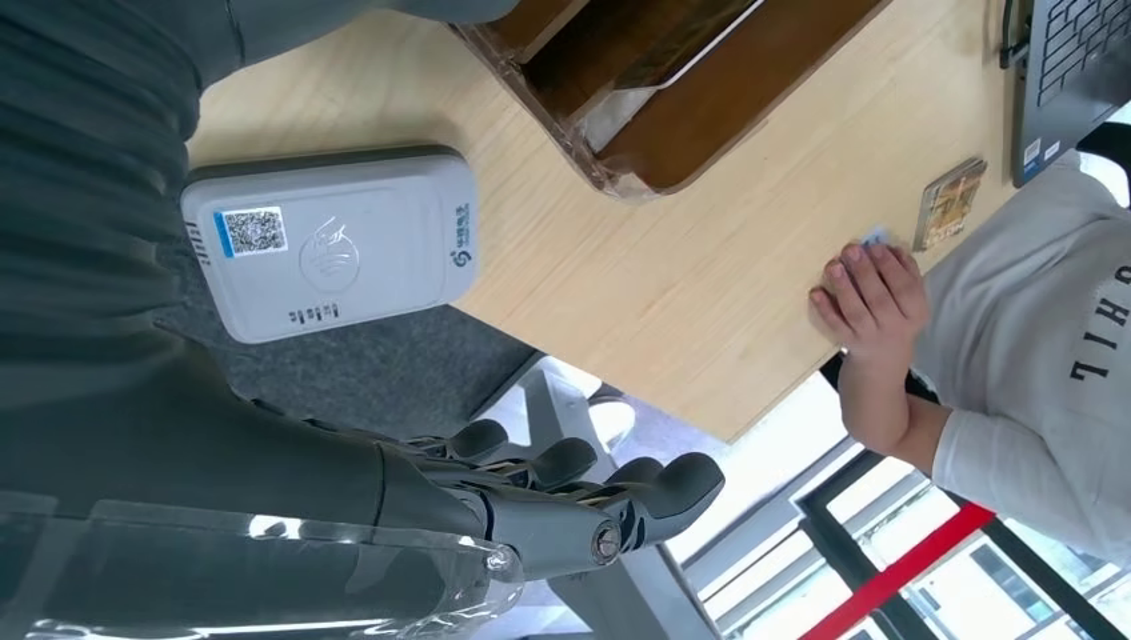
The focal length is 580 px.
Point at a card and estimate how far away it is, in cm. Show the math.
Pixel: (948, 196)
Edges: (930, 247), (961, 164)
Span in the image = √((961 − 930)² + (247 − 164)²) = 89 px
Physical span ≈ 8.7 cm
Depth = focal length × physical span / span in the image = 580 × 8.7 / 89 = 56.7 cm
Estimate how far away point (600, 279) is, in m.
0.398
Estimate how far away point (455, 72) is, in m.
0.265
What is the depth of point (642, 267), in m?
0.408
